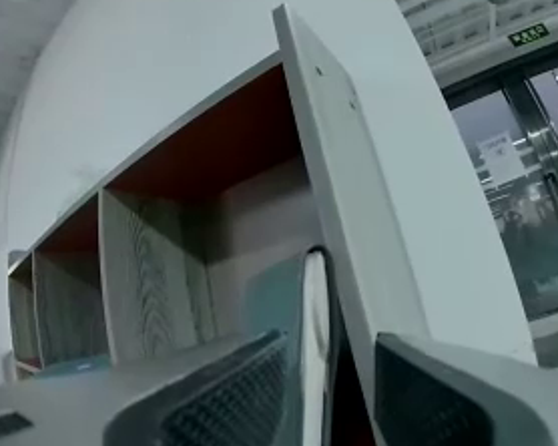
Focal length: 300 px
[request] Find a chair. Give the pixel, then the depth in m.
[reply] This image doesn't seem to have a chair in it.
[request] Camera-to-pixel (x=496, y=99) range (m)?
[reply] Roughly 2.301m.
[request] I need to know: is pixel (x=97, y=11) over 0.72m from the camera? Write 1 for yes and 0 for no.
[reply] 1
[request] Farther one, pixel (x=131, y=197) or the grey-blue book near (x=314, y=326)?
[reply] It's pixel (x=131, y=197).
